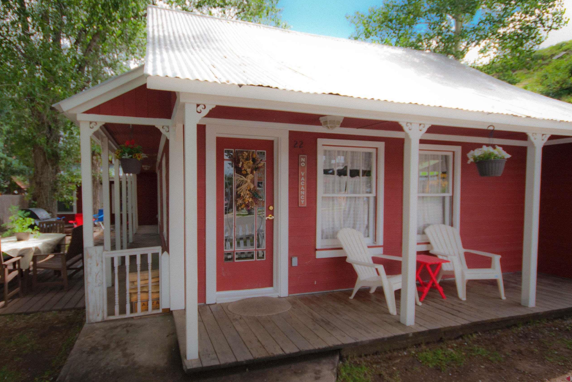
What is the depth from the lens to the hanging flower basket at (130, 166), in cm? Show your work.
Edge pixels: (120, 164), (141, 164)
True size parallel to the image plane ≈ 27.7 cm
Apparent size = 141 − 120 = 21 px
Focal length ≈ 310 px
Depth = focal length × true size / apparent size = 310 × 27.7 / 21 = 408.9 cm
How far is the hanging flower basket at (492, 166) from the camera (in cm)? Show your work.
Edge pixels: (475, 162), (505, 161)
True size parallel to the image plane ≈ 35.8 cm
Apparent size = √((505 − 475)² + (162 − 161)²) = 30 px
Depth = focal length × true size / apparent size = 310 × 35.8 / 30 = 369.9 cm
